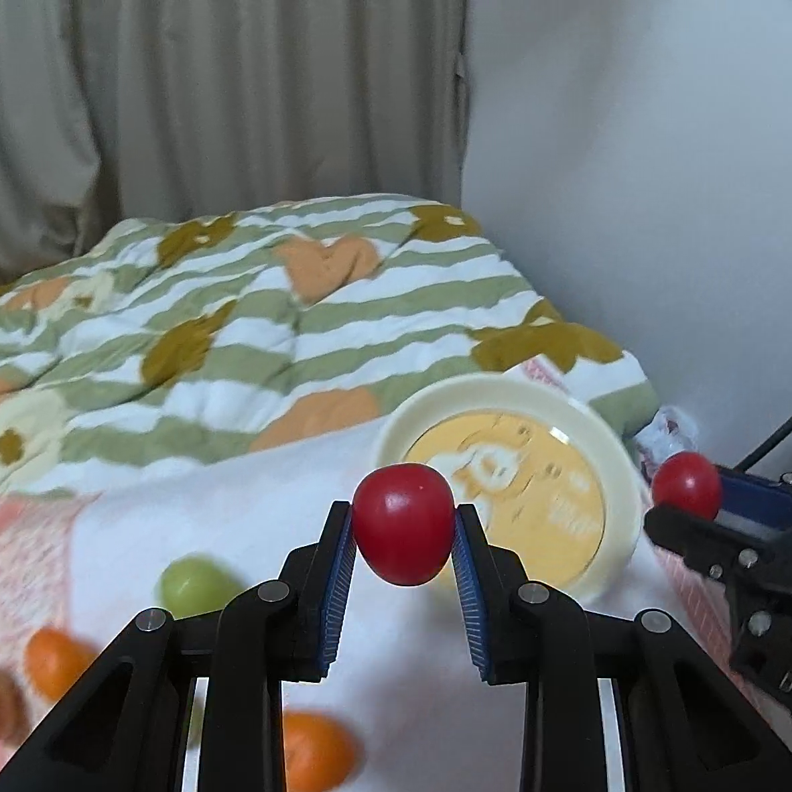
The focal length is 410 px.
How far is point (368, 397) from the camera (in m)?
0.547
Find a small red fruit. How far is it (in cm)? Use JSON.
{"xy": [401, 506], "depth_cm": 10.5}
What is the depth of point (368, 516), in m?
0.105
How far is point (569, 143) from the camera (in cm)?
72.6
